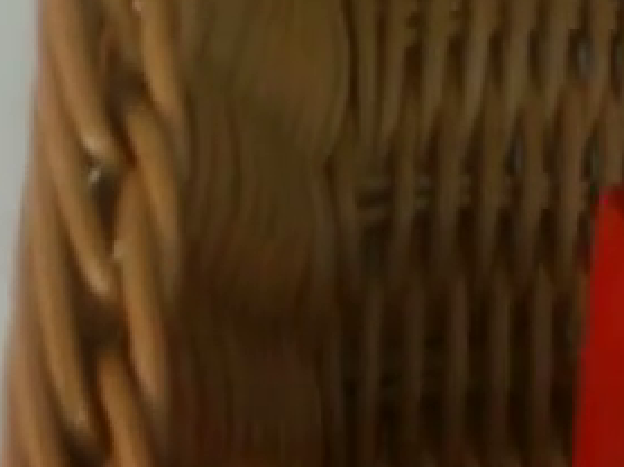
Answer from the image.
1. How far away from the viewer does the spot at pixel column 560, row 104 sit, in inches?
7.2 in
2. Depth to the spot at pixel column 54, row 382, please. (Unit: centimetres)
11.5 cm
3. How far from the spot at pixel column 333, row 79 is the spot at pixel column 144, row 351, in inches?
2.7 in
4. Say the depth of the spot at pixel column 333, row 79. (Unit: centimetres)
17.4 cm
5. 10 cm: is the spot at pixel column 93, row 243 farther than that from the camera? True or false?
True
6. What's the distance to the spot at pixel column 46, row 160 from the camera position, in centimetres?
12.1 cm
